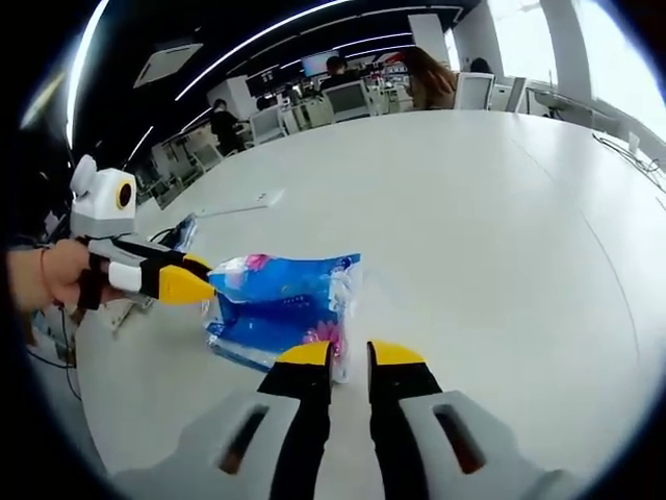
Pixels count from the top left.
How far is pixel <359, 235> from where the picture was taken? Use mm. Answer in JSON.
Answer: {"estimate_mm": 225}
Roughly how far is pixel <263, 191> from pixel <419, 76> in the actual scene? Use mm. Answer in JSON.
Answer: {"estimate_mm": 1566}
Quick one: how much further out is pixel <266, 175> than pixel <220, 307>? Use mm. Answer in JSON.
Answer: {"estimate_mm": 319}
How far does pixel <419, 76> lie from the point of view of this shot? Use mm. Answer in JSON.
Answer: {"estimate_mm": 1215}
Pixel <263, 191> and pixel <384, 172>: which is further from the camera? Answer in JSON.
Answer: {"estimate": "pixel <263, 191>"}
What is the direct line distance between pixel <220, 307> and pixel <266, 175>? Use mm. Answer in JSON.
Answer: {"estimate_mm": 394}
Give me the direct distance from pixel <359, 235> to pixel <474, 142>. Use mm. Answer in JSON.
Answer: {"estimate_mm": 337}
